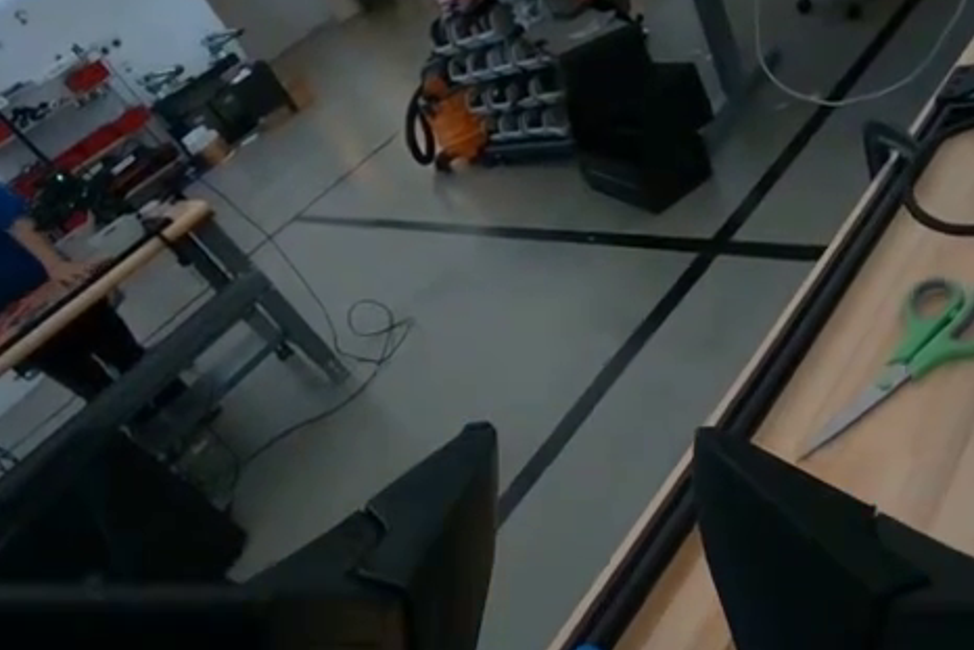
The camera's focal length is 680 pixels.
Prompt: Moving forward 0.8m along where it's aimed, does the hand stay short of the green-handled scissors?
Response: no

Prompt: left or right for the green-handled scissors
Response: right

